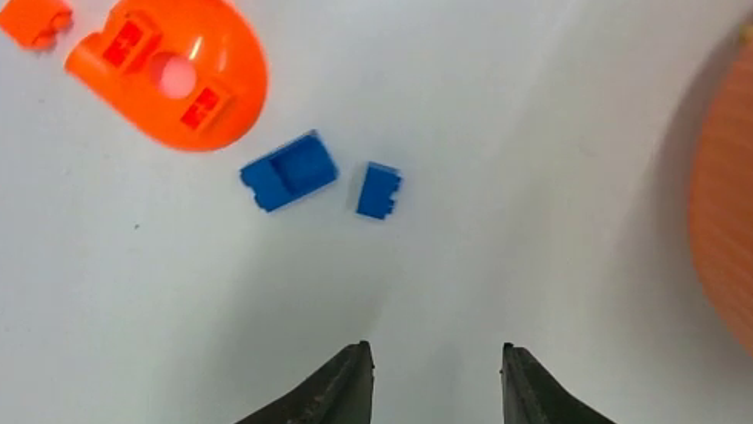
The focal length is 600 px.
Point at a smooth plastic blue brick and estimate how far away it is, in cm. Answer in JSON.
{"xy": [300, 166], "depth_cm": 18.8}
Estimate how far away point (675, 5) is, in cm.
17.9
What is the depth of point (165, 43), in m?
0.17
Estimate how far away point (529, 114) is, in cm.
19.0
